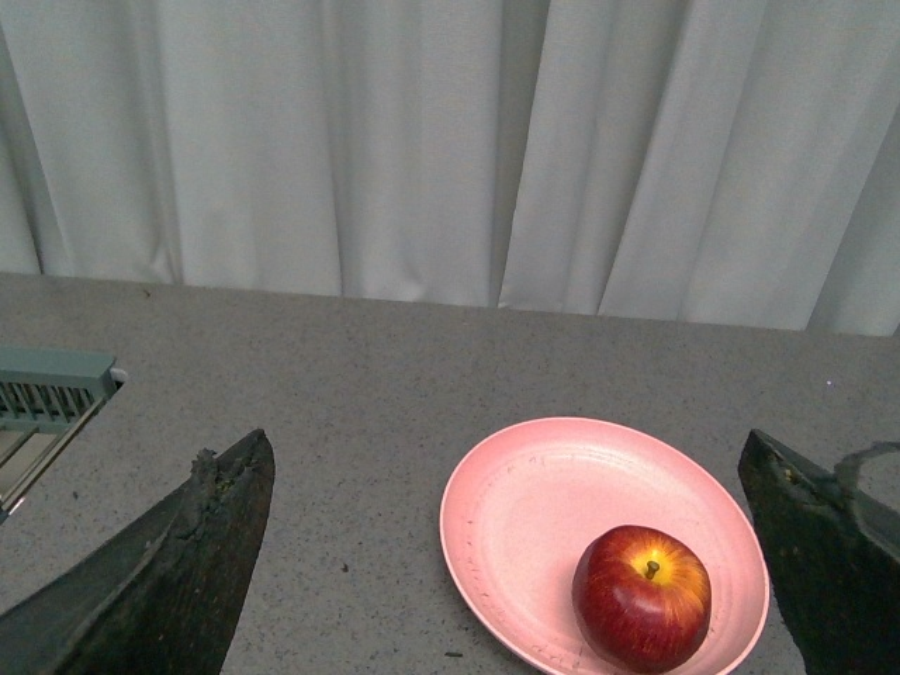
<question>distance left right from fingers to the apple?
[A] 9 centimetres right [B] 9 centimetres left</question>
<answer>A</answer>
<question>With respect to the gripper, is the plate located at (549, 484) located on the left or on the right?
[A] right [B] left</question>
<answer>A</answer>
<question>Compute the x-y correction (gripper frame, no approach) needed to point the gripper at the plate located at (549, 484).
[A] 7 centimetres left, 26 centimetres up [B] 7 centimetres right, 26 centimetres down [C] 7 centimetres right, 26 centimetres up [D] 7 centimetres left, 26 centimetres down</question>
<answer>B</answer>
